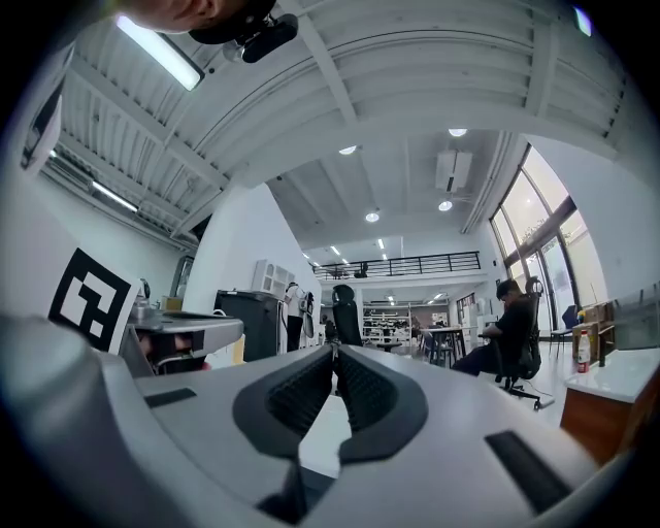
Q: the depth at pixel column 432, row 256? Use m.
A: 5.38
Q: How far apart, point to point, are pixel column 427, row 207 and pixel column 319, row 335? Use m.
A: 6.22
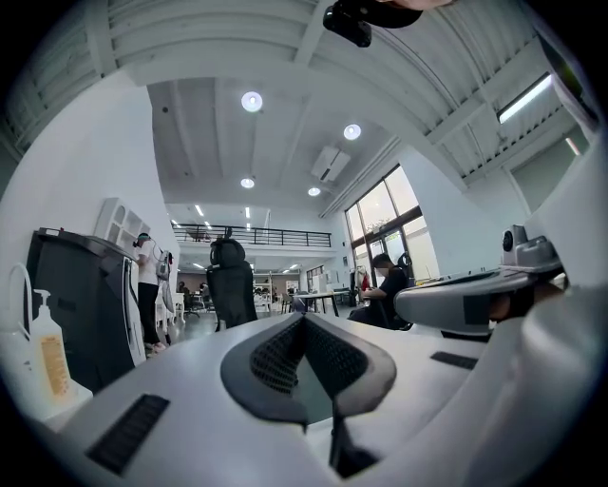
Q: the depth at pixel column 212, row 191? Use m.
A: 5.04
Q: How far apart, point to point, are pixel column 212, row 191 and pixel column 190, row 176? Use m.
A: 1.16
